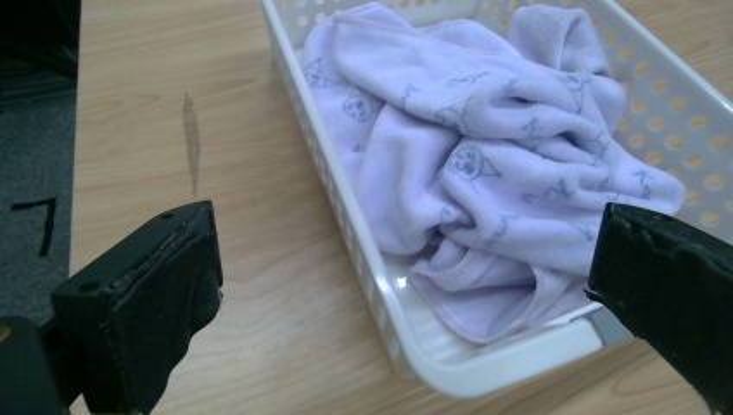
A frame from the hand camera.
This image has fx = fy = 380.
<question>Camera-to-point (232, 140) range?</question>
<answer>About 0.260 m</answer>
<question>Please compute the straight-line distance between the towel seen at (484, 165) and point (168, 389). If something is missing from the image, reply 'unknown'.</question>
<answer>About 0.194 m</answer>
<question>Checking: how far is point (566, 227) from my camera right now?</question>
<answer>About 0.179 m</answer>
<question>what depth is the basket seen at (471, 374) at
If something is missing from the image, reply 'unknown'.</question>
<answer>About 0.118 m</answer>
